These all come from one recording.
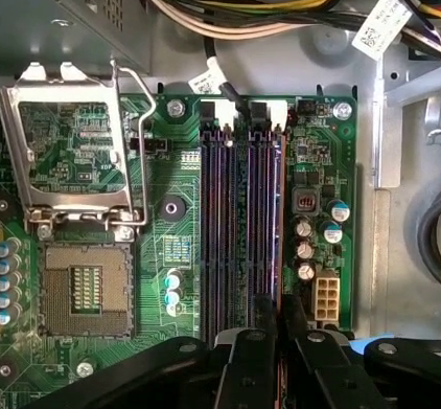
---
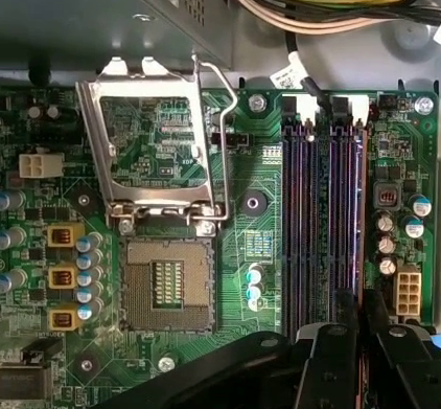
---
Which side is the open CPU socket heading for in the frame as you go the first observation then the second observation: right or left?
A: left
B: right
B
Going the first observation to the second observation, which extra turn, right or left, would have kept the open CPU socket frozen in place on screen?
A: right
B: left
A
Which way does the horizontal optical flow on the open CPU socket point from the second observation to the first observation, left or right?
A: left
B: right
A
